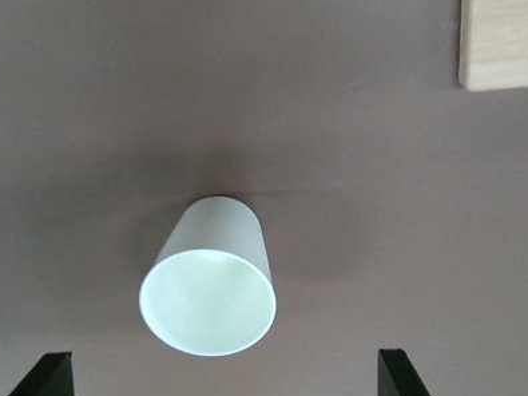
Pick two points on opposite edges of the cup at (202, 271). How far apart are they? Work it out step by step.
True size ~ 7.4 cm
Edges: (162, 248), (274, 313)
Apparent size = sqrt((274 - 162)**2 + (313 - 248)**2) = 129 px
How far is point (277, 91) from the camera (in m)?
0.321
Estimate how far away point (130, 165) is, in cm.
34.4
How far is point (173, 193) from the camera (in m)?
0.353
